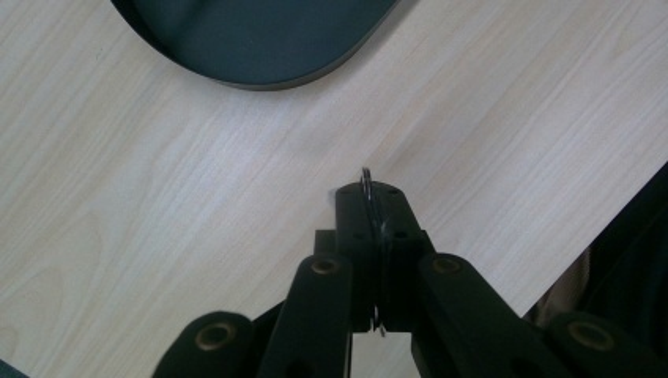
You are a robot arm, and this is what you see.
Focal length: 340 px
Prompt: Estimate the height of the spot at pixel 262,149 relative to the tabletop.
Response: About 0.0 cm.

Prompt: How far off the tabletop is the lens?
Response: About 20.3 cm.

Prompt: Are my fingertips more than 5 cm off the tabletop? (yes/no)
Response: Yes.

